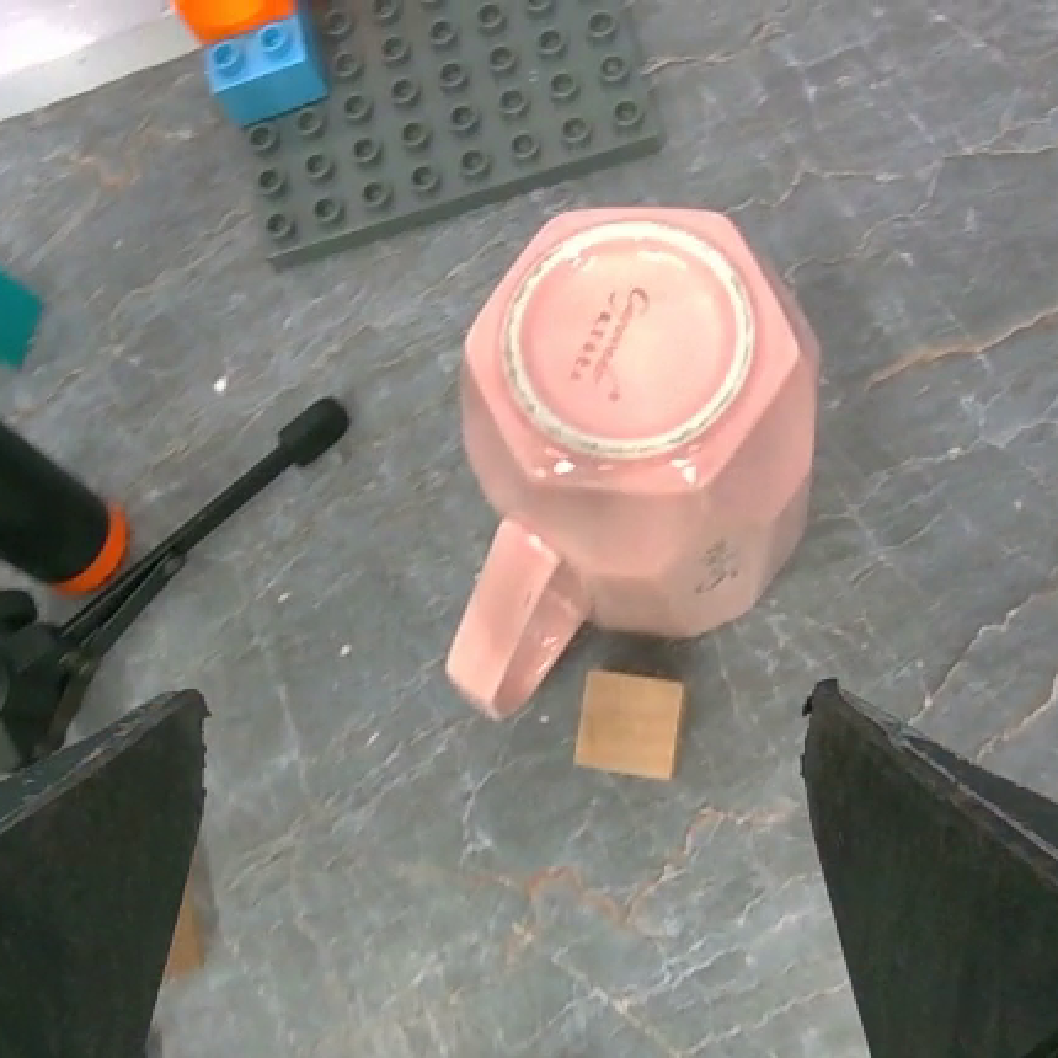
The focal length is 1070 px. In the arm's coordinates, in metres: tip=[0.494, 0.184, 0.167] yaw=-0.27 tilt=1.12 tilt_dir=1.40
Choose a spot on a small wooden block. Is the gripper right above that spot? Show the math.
Small wooden block: pixel (631, 719)
Spot straight below the gripper: (603, 768)
Offset right in the image ≈ 0.007 m
Offset up in the image ≈ 0.012 m
Image right, in the arm's axes = (cos(yaw), sin(yaw)) = (cos(-0.27), sin(-0.27)) = (0.964, -0.267)
Image up, in the arm's axes = (-sin(yaw), cos(yaw)) = (0.267, 0.964)
Move = offset right × image right + offset up × image up = 0.007 × (0.964, -0.267) + 0.012 × (0.267, 0.964) = (0.010, 0.010) m
Target = tip + move = (0.494, 0.184) + (0.010, 0.010) = (0.504, 0.194) m
Length of the move = √(0.010² + 0.010²) = 0.014 m
Lined up (within 0.02 m)? 0.014 < 0.02, so yes
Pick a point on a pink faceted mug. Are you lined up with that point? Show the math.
Pink faceted mug: pixel (638, 367)
Spot straight below the gripper: (603, 768)
Offset right in the image ≈ 0.018 m
Offset up in the image ≈ 0.067 m
Image right, in the arm's axes = (cos(yaw), sin(yaw)) = (cos(-0.27), sin(-0.27)) = (0.964, -0.267)
Image up, in the arm's axes = (-sin(yaw), cos(yaw)) = (0.267, 0.964)
Move = offset right × image right + offset up × image up = 0.018 × (0.964, -0.267) + 0.067 × (0.267, 0.964) = (0.035, 0.060) m
Target = tip + move = (0.494, 0.184) + (0.035, 0.060) = (0.529, 0.244) m
Length of the move = √(0.035² + 0.060²) = 0.069 m
Lined up (within 0.02 m)? 0.069 ≥ 0.02, so no
